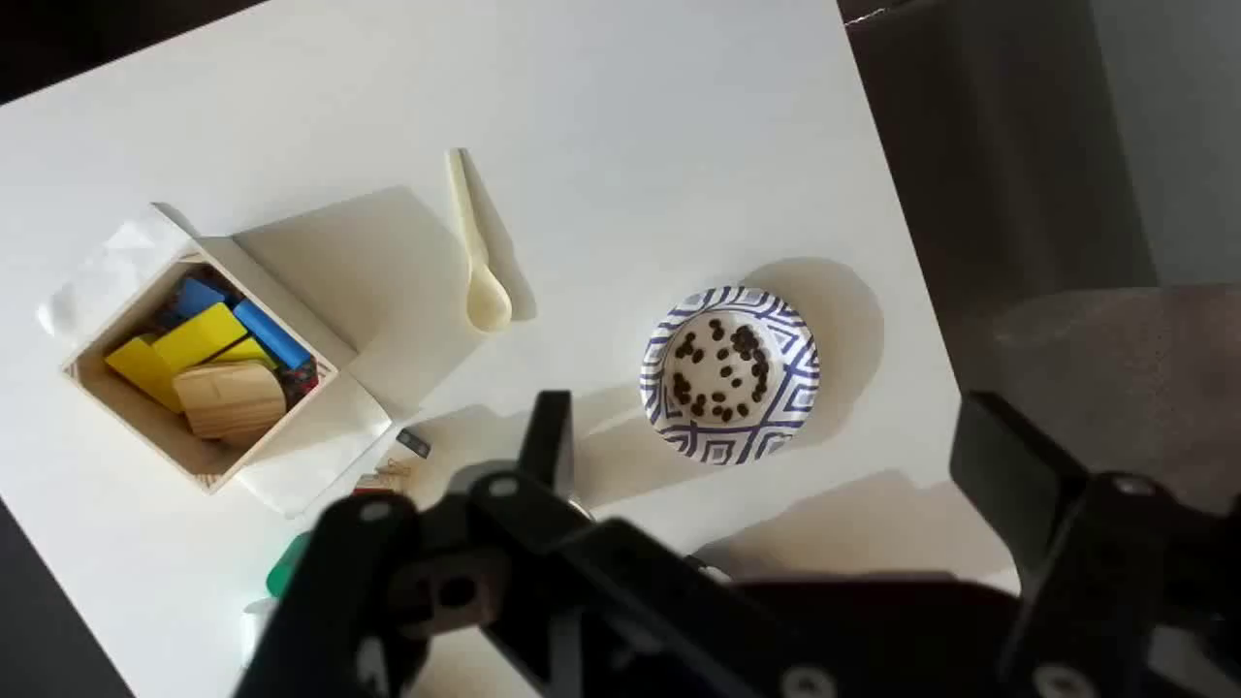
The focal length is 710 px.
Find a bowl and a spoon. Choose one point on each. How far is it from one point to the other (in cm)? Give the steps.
Bowl: pixel (797, 383), depth ≈ 60.0 cm
Spoon: pixel (474, 237), depth ≈ 56.4 cm
Difference across the image ≈ 28.9 cm
Depth difference = 60.0 - 56.4 = 3.6 cm
Distance = √(difference across the image² + depth difference²) = √(28.9² + 3.6²) = 29.1 cm
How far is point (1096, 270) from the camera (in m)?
1.282
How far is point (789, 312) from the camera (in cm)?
57.8
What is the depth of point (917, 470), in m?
0.663
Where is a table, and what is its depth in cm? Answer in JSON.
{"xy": [630, 144], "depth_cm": 57.2}
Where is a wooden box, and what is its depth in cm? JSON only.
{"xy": [290, 315], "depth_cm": 52.3}
